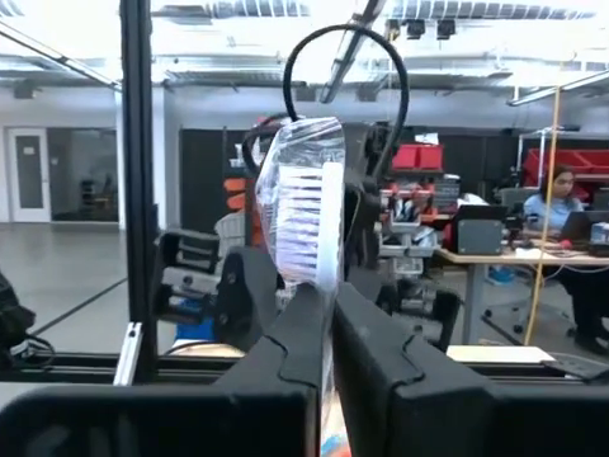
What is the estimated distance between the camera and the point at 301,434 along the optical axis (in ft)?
0.116

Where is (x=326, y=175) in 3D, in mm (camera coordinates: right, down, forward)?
(5, -14, 106)

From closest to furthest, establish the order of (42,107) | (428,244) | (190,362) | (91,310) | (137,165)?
(137,165)
(190,362)
(428,244)
(91,310)
(42,107)

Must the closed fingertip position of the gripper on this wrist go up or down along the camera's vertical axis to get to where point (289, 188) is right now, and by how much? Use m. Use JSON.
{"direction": "up", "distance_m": 0.030}

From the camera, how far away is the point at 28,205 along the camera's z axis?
16.186ft

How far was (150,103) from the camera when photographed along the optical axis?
23.48 inches

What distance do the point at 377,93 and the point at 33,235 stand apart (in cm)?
469.3

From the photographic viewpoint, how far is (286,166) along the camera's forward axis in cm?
11.2

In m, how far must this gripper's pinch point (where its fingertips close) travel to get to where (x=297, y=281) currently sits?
0.009

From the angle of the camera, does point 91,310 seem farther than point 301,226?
Yes

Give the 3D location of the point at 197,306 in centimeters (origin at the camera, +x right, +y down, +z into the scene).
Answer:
(-6.8, 4.9, 25.5)

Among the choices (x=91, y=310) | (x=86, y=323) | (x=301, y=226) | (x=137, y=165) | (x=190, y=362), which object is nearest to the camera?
(x=301, y=226)

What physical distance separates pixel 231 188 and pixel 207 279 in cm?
249.5

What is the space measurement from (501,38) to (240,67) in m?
2.786

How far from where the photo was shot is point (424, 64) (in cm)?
455.8

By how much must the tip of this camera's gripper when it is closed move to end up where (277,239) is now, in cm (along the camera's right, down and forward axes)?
(-1.2, -1.6, 0.1)

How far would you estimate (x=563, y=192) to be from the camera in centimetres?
298.9

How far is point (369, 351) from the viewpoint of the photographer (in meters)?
0.069

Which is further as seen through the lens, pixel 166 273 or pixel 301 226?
pixel 166 273

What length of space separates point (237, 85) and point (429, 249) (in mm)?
3597

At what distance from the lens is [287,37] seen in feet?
13.715

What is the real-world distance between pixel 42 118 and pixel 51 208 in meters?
1.110

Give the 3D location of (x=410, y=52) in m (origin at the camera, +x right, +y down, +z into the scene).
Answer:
(1.100, -1.838, 4.337)

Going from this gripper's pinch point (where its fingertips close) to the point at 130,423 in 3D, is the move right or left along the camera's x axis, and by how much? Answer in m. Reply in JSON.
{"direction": "left", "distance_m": 0.020}

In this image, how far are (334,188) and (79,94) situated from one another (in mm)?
5667

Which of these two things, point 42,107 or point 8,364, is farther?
point 42,107

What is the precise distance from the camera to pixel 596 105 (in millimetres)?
4834
